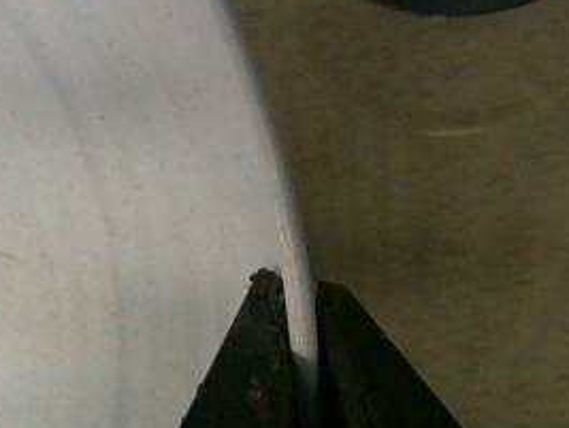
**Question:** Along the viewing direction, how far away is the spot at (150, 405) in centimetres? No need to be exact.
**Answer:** The spot at (150, 405) appears at a camera distance of 12 cm.

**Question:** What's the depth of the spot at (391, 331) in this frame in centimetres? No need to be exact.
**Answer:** The spot at (391, 331) lies at roughly 32 cm from the camera.

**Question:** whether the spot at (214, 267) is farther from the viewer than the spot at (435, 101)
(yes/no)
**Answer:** no

